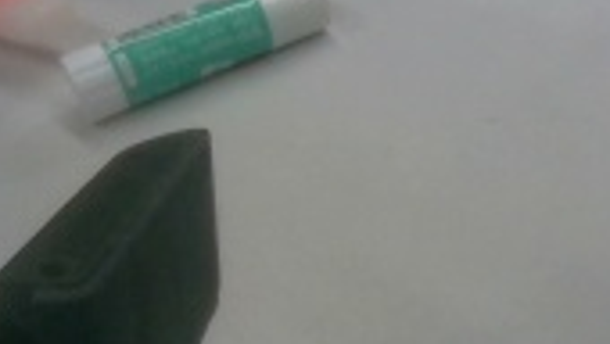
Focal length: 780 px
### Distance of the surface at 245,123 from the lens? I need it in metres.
0.276 m.

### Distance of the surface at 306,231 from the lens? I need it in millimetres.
238 mm.

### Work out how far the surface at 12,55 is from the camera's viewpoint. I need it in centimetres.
32.5 cm.

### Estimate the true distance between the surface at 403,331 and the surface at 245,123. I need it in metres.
0.101 m.

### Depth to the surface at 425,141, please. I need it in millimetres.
258 mm.

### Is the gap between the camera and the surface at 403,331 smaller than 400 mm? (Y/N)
Y.

